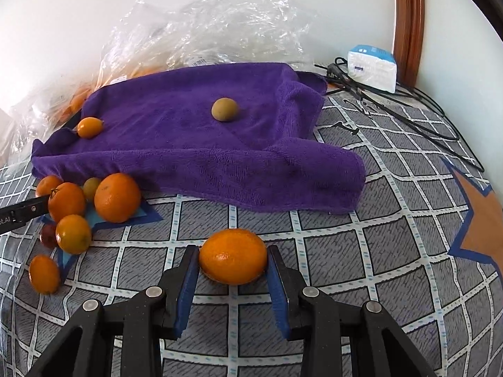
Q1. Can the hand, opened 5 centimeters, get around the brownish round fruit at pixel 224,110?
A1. yep

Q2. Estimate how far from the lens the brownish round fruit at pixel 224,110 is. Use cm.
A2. About 20.7 centimeters.

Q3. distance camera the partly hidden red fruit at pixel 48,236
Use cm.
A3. Roughly 14.0 centimeters.

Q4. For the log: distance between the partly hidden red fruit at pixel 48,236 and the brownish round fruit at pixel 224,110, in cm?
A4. About 21.3 centimeters apart.

